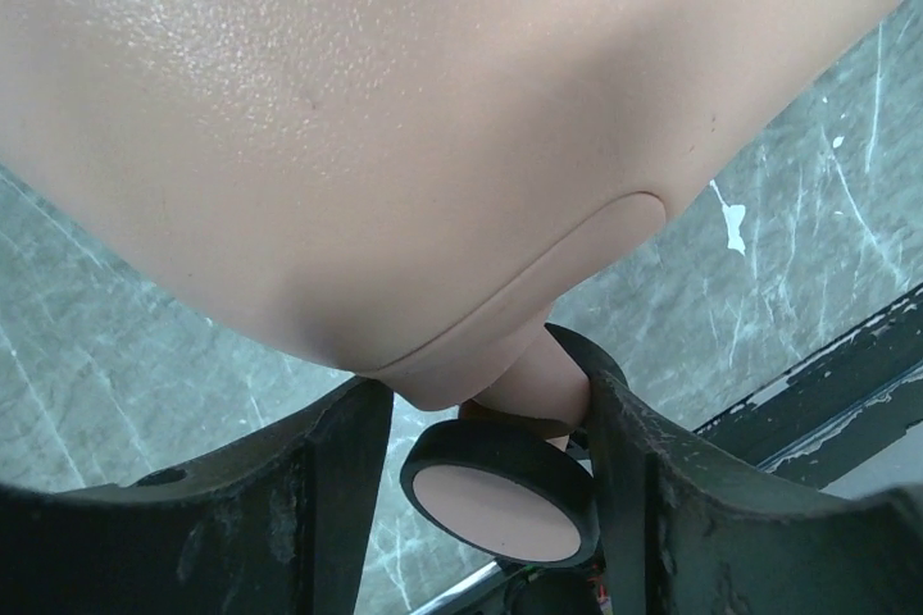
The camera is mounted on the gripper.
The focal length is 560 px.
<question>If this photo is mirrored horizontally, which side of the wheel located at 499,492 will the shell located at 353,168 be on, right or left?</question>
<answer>Right.</answer>
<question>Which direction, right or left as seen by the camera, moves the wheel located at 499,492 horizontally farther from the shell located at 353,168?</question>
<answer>Right.</answer>
